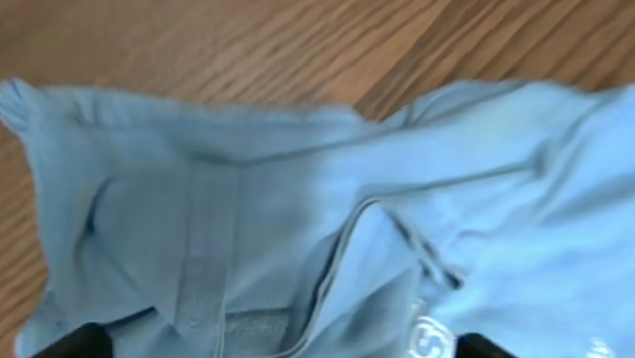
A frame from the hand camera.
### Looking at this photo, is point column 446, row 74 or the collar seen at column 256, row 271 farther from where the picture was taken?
point column 446, row 74

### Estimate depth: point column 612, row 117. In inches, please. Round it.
8 in

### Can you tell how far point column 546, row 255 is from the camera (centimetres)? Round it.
19 cm

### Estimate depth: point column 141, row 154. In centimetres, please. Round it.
16 cm

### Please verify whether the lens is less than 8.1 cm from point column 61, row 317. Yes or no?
no

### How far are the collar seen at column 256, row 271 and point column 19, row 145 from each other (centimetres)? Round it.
10 cm

